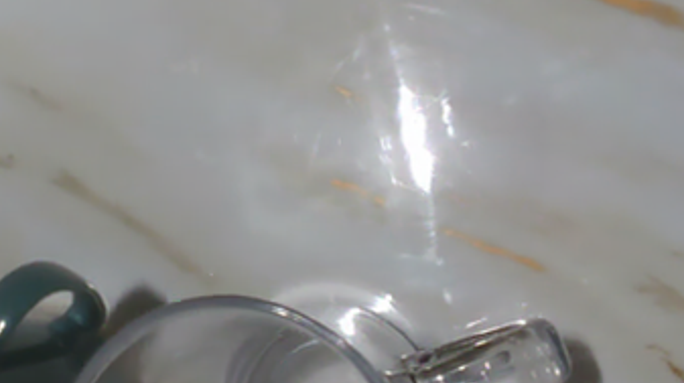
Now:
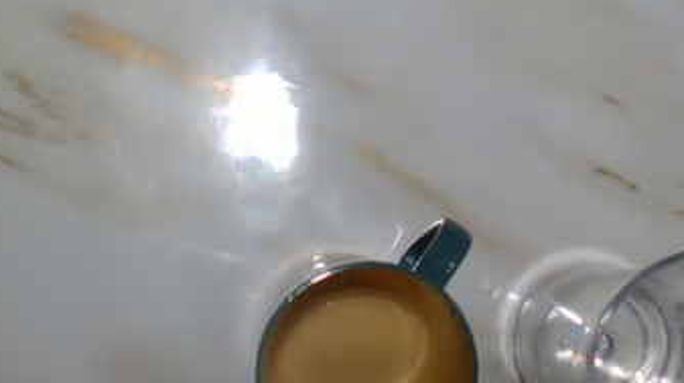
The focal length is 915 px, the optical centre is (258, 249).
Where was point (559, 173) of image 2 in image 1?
[284, 190]
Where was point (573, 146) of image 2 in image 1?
[299, 155]
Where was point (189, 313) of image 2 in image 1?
out of view
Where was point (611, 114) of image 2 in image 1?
[344, 108]
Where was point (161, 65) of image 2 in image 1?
out of view
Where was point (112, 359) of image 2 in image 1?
out of view
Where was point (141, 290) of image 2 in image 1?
out of view
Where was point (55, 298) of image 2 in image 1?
out of view
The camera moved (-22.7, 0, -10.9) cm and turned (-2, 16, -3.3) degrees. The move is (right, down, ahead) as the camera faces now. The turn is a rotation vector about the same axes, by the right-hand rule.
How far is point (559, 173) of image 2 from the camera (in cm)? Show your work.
In image 1: (284, 190)
Lens distortion: small
With the camera's turn undone = (284, 190) rotated by (2, -16, 3.3) degrees = (28, 149)
Shift in x = 28 − 559 = -531 px
Pixels from centre = 28 − 258 = -230 px
Depth = (focal length × move right − pixels from centre × move ahead) ÷ shift = (915 × (-22.7) − (-230) × (-10.9)) ÷ (-531) = (-20770.5 − 2507) ÷ (-531) = -23277.5 ÷ (-531) = 43.8 cm
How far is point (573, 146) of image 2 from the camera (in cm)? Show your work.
In image 1: (299, 155)
Lens distortion: small
With the camera's turn undone = (299, 155) rotated by (2, -16, 3.3) degrees = (46, 115)
Shift in x = 46 − 573 = -527 px
Pixels from centre = 46 − 258 = -212 px
Depth = (focal length × move right − pixels from centre × move ahead) ÷ shift = (915 × (-22.7) − (-212) × (-10.9)) ÷ (-527) = (-20770.5 − 2310.8) ÷ (-527) = -23081.3 ÷ (-527) = 43.8 cm
